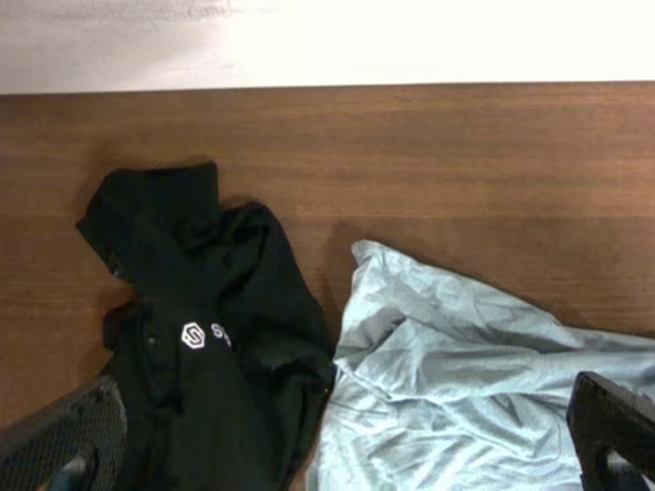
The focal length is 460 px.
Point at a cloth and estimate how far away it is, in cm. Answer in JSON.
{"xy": [221, 365], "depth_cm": 37.9}
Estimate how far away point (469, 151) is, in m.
0.47
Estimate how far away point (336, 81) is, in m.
0.50
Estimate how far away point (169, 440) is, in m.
0.39
